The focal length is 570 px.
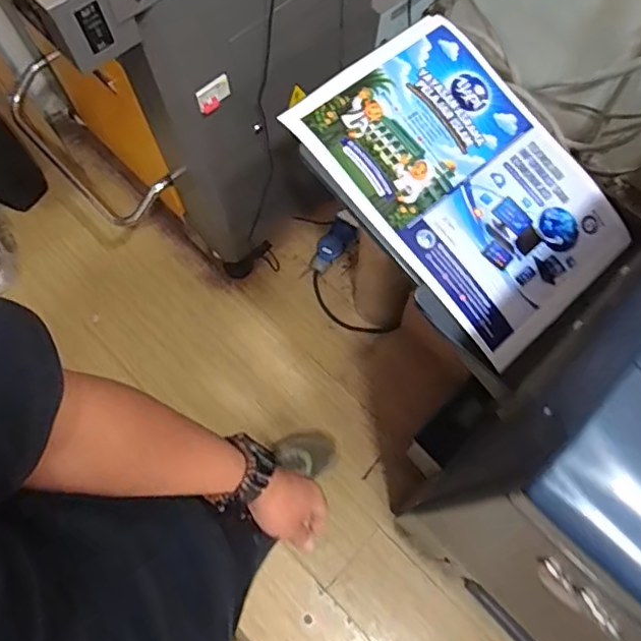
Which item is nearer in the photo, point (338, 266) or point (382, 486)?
point (382, 486)

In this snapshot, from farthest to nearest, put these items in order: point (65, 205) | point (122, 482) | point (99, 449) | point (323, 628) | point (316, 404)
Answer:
point (65, 205), point (316, 404), point (323, 628), point (122, 482), point (99, 449)

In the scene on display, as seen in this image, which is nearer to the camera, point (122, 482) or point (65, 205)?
point (122, 482)

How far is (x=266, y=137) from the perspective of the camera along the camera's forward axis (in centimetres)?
113.5

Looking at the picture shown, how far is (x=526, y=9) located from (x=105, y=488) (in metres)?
1.560

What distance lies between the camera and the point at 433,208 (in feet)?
2.652

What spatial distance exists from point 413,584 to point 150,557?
1.029 meters

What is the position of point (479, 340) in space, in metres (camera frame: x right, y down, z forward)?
(0.226, 0.027, 0.799)

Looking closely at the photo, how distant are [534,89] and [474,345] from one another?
1122 millimetres

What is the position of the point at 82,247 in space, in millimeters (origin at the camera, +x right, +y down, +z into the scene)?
(-670, -208, 1611)

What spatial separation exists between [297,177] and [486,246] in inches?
37.81

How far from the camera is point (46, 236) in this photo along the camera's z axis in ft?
5.341

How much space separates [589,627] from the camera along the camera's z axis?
1.143m

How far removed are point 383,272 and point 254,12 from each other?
0.778 metres

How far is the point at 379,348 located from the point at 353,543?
473 millimetres

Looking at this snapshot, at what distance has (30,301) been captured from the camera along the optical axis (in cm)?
153.4

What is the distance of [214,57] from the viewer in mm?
890

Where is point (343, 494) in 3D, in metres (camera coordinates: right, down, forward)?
(0.055, 0.409, 1.361)

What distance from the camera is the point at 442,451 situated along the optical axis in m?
1.168

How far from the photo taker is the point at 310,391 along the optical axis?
4.868ft

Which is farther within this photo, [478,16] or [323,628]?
[478,16]

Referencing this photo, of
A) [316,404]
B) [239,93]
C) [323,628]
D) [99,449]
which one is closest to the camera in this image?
[99,449]

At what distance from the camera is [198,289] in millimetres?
1560
